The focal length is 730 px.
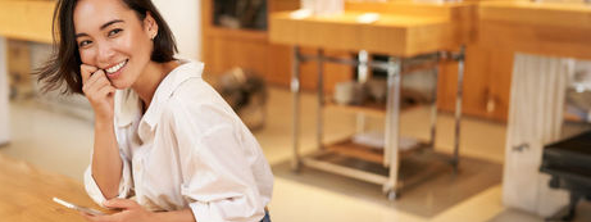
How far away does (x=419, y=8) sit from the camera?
3962mm

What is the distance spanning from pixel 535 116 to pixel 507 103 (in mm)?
2025

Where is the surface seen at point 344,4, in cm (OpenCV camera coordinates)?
(28, -61, 424)

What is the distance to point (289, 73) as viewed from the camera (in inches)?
286

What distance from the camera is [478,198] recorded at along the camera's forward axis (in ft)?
13.2

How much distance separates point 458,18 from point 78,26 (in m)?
2.80

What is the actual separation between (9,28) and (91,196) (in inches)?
97.4

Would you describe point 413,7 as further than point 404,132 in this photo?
No

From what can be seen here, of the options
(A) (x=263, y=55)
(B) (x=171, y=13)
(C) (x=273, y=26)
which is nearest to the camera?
(B) (x=171, y=13)

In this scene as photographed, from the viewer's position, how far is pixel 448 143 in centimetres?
519

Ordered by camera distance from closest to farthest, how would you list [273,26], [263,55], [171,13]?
[171,13] → [273,26] → [263,55]

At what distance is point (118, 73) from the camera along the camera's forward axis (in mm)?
1532

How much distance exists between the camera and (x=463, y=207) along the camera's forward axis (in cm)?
389

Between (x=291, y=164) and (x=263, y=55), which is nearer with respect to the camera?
(x=291, y=164)

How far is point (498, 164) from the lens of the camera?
4.67 meters

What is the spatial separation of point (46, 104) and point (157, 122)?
408 cm

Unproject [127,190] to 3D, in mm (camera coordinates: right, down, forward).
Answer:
(-403, 191, 1741)

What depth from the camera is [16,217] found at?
5.17 feet

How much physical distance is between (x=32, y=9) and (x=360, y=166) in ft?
7.21

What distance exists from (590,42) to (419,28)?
2.52 ft

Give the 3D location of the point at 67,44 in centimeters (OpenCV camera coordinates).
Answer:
(-49, -14, 154)

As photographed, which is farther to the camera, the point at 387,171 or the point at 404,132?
the point at 404,132

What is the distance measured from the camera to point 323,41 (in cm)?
390
